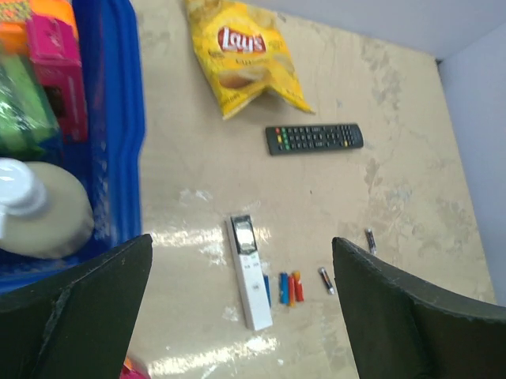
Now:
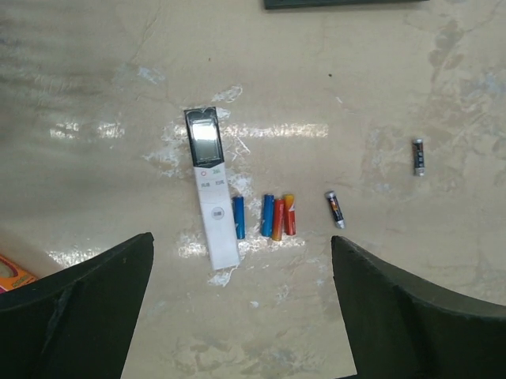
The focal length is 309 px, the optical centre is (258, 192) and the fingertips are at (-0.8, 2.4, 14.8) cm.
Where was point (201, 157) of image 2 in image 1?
[243, 247]
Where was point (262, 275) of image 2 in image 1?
[284, 336]
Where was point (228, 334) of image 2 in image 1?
out of view
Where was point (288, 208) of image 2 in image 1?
[297, 282]
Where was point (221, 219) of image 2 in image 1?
[259, 291]
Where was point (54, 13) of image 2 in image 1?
[144, 160]
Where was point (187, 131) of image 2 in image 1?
[233, 230]
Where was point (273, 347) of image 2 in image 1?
out of view
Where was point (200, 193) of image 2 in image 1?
[244, 273]
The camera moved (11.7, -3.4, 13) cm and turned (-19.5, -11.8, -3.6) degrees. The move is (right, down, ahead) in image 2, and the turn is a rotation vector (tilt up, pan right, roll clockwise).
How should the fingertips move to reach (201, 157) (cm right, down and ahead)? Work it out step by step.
Match in image 1: (243, 247)
Lens distortion: small
Without the rotation = (243, 247) rotated by (19.5, 11.8, 3.6) degrees = (308, 142)
Parallax in x = 308 - 201 = 107 px
Pixels from centre = 308 - 258 = 50 px
Depth = (focal length * move right - pixels from centre * move ahead) / parallax = (309 * 11.7 - 50 * 13) / 107 = (3615.3 - 650) / 107 = 2965.3 / 107 = 27.7 cm
Right of the camera = (x - centre x) * depth / focal length = (201 - 258) * 27.7 / 309 = -5.1 cm
Down from the camera = (y - centre y) * depth / focal length = (157 - 192) * 27.7 / 309 = -3.1 cm
From the fingertips = (right, down, depth) - fingertips = (-5.1, -3.1, 27.7) - (-0.8, 2.4, 14.8) = (-4.3, -5.5, 12.9) cm
Is that point where the fingertips would close? no
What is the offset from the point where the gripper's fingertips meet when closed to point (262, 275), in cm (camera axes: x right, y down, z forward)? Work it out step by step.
Match in image 1: (284, 336)
Lens distortion: small
Without the rotation = (284, 336) rotated by (19.5, 11.8, 3.6) degrees = (340, 227)
Parallax in x = 340 - 262 = 78 px
Pixels from centre = 340 - 258 = 82 px
Depth = (focal length * move right - pixels from centre * move ahead) / parallax = (309 * 11.7 - 82 * 13) / 78 = (3615.3 - 1066) / 78 = 2549.3 / 78 = 32.7 cm
Right of the camera = (x - centre x) * depth / focal length = (262 - 258) * 32.7 / 309 = 0.4 cm
Down from the camera = (y - centre y) * depth / focal length = (275 - 192) * 32.7 / 309 = 8.8 cm
From the fingertips = (right, down, depth) - fingertips = (0.4, 8.8, 32.7) - (-0.8, 2.4, 14.8) = (1.2, 6.4, 17.9) cm
Is that point where the fingertips would close? no
